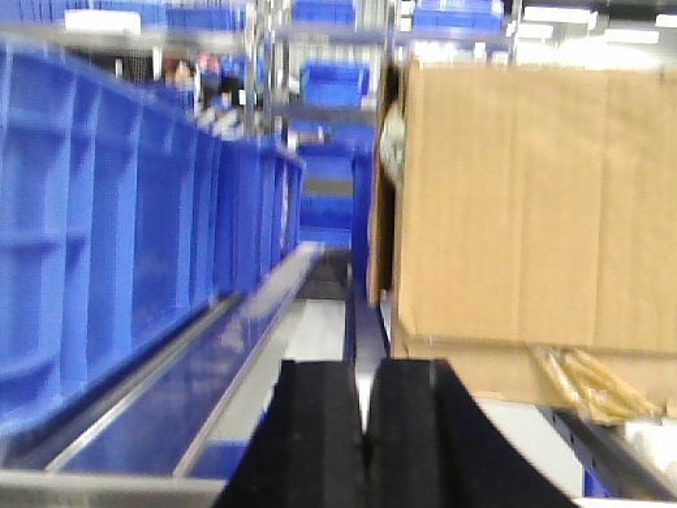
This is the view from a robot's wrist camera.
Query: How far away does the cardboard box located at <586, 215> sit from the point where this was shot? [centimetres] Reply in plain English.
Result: The cardboard box located at <586, 215> has a depth from the camera of 34.6 cm.
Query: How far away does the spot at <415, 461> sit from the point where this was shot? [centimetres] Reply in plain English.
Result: The spot at <415, 461> has a depth from the camera of 8.6 cm.
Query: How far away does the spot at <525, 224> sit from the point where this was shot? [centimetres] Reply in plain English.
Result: The spot at <525, 224> has a depth from the camera of 35.2 cm.
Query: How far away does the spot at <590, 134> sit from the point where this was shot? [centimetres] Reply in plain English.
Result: The spot at <590, 134> has a depth from the camera of 34.3 cm.
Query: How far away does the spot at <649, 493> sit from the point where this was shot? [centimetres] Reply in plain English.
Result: The spot at <649, 493> has a depth from the camera of 29.9 cm.
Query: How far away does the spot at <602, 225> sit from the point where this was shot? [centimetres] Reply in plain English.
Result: The spot at <602, 225> has a depth from the camera of 34.5 cm.
